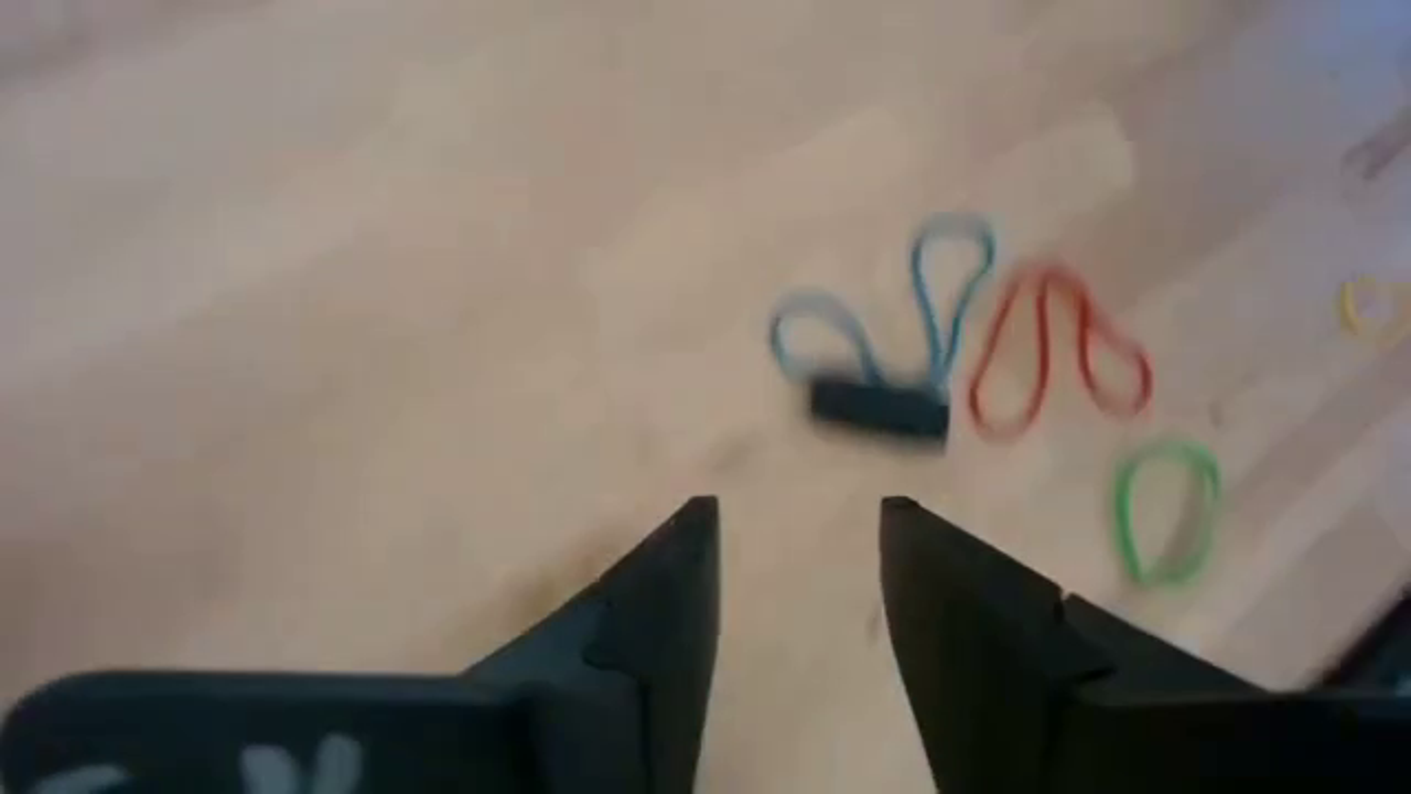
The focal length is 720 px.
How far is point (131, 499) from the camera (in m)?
0.23
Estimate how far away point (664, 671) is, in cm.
6.5
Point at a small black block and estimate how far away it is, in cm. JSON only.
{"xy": [880, 406], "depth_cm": 28.8}
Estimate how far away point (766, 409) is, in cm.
28.4
